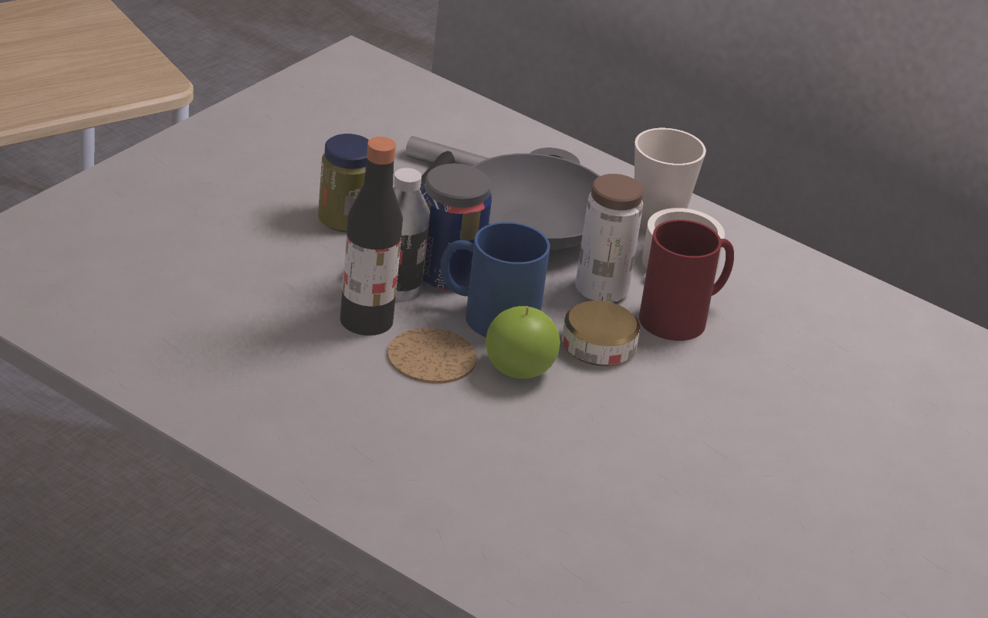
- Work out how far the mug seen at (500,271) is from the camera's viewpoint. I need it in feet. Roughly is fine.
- 8 ft
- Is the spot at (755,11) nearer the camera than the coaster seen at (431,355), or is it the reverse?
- the coaster seen at (431,355)
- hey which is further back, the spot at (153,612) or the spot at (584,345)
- the spot at (153,612)
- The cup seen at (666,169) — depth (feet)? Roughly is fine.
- 9 ft
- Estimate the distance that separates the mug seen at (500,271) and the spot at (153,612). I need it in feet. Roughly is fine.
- 4 ft
